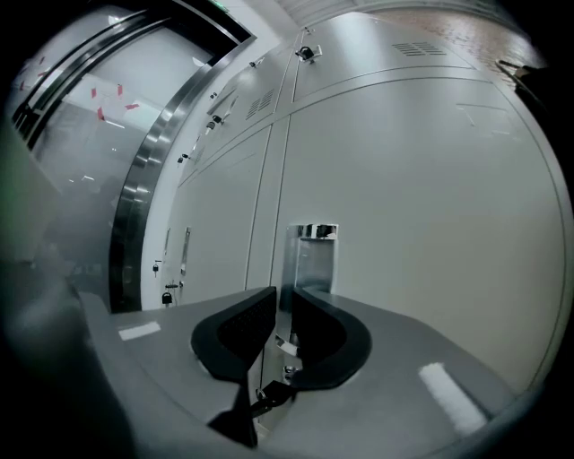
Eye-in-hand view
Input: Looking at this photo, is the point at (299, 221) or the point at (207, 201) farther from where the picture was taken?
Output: point at (207, 201)
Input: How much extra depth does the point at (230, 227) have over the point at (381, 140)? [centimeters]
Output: 8.4
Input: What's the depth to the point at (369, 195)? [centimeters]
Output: 7.9
